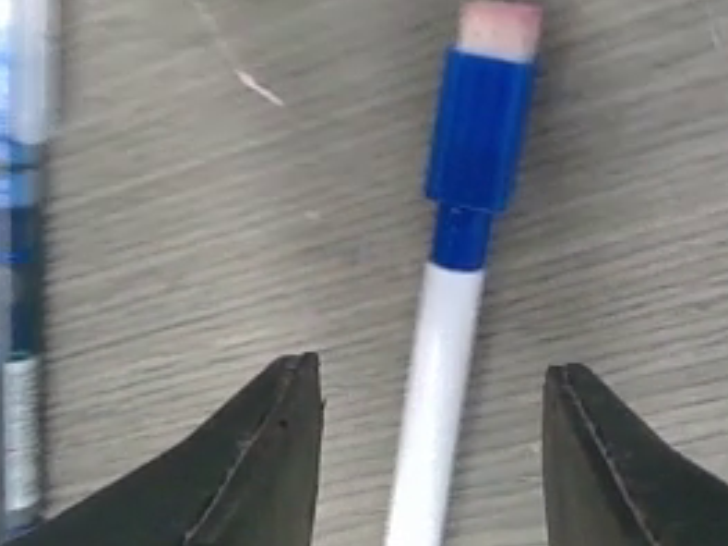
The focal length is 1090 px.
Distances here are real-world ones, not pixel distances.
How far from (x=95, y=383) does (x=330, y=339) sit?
46 mm

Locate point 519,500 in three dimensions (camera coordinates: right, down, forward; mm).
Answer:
(27, 39, 185)

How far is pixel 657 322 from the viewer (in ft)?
0.56

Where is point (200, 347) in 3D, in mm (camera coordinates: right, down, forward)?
(-28, 13, 193)

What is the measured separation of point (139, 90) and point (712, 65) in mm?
91

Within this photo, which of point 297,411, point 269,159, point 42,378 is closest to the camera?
point 297,411

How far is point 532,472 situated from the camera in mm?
183

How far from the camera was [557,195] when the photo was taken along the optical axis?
0.551 ft

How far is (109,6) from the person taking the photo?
0.18 meters

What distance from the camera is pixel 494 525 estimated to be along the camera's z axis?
18.8 cm

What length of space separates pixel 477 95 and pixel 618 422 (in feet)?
0.19

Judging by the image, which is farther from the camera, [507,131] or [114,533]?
[507,131]

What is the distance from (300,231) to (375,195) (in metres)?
0.01

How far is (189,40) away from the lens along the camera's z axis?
176mm

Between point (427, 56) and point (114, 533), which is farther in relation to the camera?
point (427, 56)

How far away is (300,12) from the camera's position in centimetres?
17.0

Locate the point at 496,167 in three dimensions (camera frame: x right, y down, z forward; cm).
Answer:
(1.9, -1.5, 15.7)

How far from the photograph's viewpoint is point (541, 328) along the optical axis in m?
0.17

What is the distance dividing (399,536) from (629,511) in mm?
99

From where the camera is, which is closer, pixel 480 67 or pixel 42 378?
pixel 480 67

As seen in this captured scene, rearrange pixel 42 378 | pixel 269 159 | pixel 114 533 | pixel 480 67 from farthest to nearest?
pixel 42 378
pixel 269 159
pixel 480 67
pixel 114 533

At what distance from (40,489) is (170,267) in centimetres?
5.5

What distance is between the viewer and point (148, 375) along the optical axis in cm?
19.8
